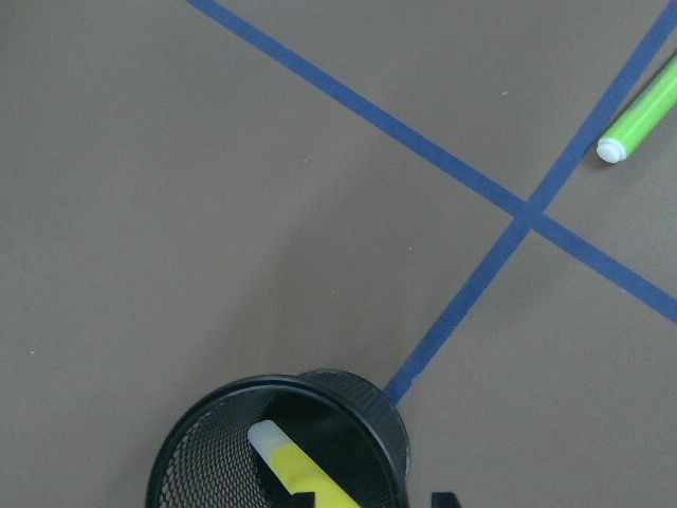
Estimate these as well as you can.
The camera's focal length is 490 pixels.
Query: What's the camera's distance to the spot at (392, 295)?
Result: I'd say 26.1 cm.
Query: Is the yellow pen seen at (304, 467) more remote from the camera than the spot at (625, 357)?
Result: No
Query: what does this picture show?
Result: a black mesh cup with a yellow marker-like stick in it on a grey surface crossed by blue lines, with a green one lying nearby.
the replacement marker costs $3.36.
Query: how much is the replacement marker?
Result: it costs $3.36.
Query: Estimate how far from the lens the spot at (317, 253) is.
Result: It's roughly 27.2 cm from the lens.
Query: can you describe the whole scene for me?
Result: a grey surface has two blue lines crossing on the right side. a black mesh cup is tipped toward the camera at the bottom, with a yellow stick with a pale end inside it. a green stick with a white end lies near the top right, and dark gripper tips just show at the bottom edge.
